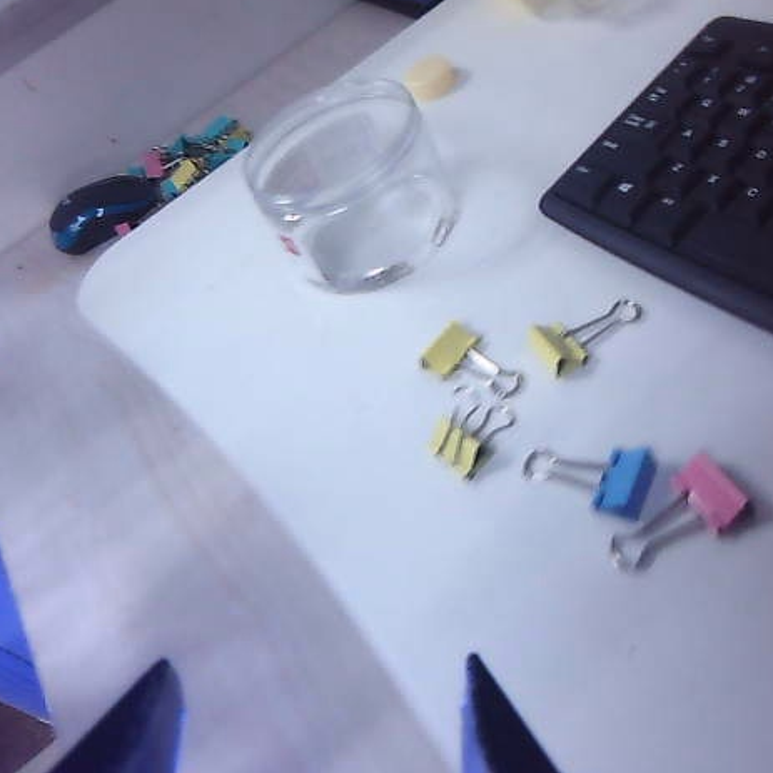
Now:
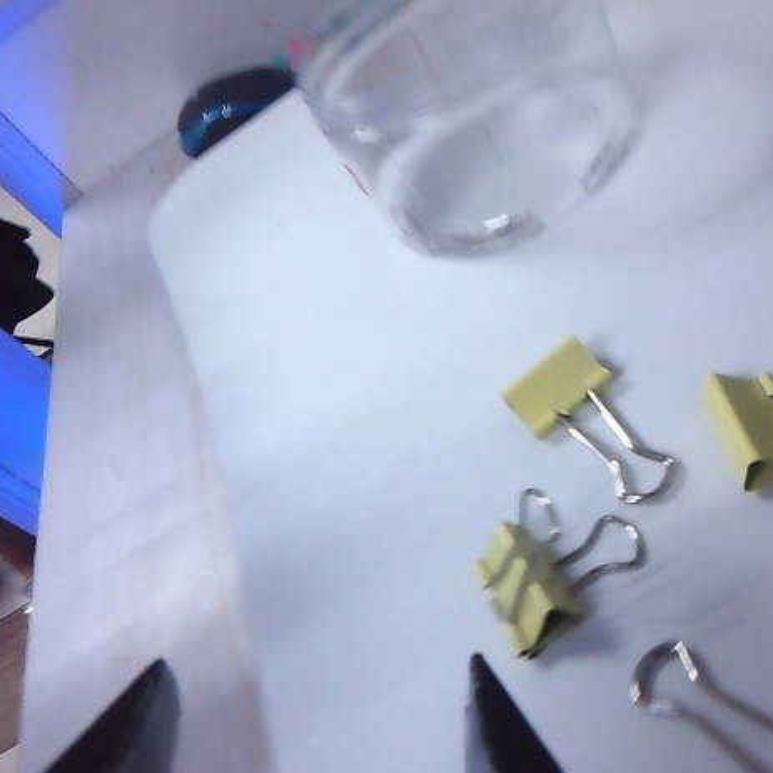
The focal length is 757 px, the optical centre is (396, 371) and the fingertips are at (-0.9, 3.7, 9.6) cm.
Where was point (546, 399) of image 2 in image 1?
[446, 356]
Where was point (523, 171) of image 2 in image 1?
[391, 237]
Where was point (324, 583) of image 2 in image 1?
[327, 481]
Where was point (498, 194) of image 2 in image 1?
[379, 252]
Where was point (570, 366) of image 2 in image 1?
[456, 336]
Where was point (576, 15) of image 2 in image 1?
[418, 143]
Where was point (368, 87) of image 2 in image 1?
[281, 187]
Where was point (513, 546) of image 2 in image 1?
[449, 428]
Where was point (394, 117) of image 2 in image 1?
[309, 206]
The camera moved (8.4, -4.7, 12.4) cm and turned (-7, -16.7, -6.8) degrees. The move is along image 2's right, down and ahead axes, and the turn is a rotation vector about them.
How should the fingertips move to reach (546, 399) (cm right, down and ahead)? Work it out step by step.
In image 1: (446, 356)
Lens distortion: small
With the camera's turn undone = (446, 356) rotated by (7, 16.7, 6.8) degrees = (688, 279)
Shift in x = 688 - 546 = 142 px
Pixels from centre = 688 - 396 = 292 px
Depth = (focal length × move right - pixels from centre × move ahead) / shift = (757 × 8.4 - 292 × 12.4) / 142 = (6358.8 - 3620.8) / 142 = 2738 / 142 = 19.3 cm
Right of the camera = (x - centre x) × depth / focal length = (546 - 396) × 19.3 / 757 = 3.8 cm
Down from the camera = (y - centre y) × depth / focal length = (399 - 371) × 19.3 / 757 = 0.7 cm
From the fingertips = (right, down, depth) - fingertips = (3.8, 0.7, 19.3) - (-0.9, 3.7, 9.6) = (4.7, -3.0, 9.7) cm
Between the fingers? no
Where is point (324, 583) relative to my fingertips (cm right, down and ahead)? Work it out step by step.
In image 1: (327, 481)
Lens distortion: small
With the camera's turn undone = (327, 481) rotated by (7, 16.7, 6.8) degrees = (542, 392)
Shift in x = 542 - 324 = 218 px
Pixels from centre = 542 - 396 = 146 px
Depth = (focal length × move right - pixels from centre × move ahead) / shift = (757 × 8.4 - 146 × 12.4) / 218 = (6358.8 - 1810.4) / 218 = 4548.4 / 218 = 20.9 cm
Right of the camera = (x - centre x) × depth / focal length = (324 - 396) × 20.9 / 757 = -2.0 cm
Down from the camera = (y - centre y) × depth / focal length = (583 - 371) × 20.9 / 757 = 5.9 cm
From the fingertips = (right, down, depth) - fingertips = (-2.0, 5.9, 20.9) - (-0.9, 3.7, 9.6) = (-1.1, 2.2, 11.3) cm
Between the fingers? no
